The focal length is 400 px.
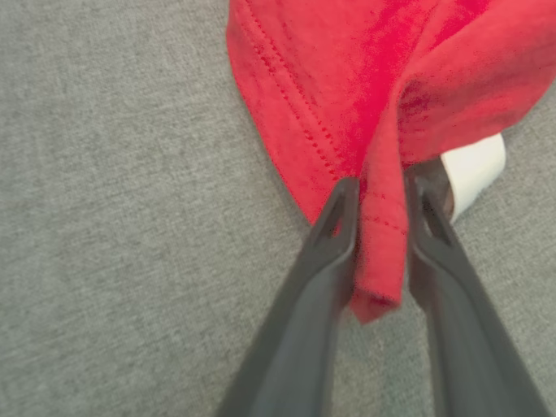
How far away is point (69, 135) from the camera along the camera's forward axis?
13.2 cm

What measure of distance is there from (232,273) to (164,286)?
0.057ft

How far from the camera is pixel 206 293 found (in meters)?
0.12

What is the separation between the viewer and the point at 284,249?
4.71 inches

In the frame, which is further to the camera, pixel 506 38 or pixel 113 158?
pixel 113 158

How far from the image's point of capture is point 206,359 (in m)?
0.11

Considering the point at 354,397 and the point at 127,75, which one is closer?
the point at 354,397

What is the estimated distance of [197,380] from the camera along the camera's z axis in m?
0.11

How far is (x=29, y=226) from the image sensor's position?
123 millimetres

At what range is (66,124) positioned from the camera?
0.439 ft

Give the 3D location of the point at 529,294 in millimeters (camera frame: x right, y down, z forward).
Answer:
(79, 28, 116)

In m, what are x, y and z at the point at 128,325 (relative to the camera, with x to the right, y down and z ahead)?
(-0.037, 0.030, 0.115)

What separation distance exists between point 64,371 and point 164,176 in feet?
0.18

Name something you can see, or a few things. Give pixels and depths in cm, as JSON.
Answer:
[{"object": "white tag", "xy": [472, 169], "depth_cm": 10.8}]

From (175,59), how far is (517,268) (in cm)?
13.4

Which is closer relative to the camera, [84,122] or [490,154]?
[490,154]

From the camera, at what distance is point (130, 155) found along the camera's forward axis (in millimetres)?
130
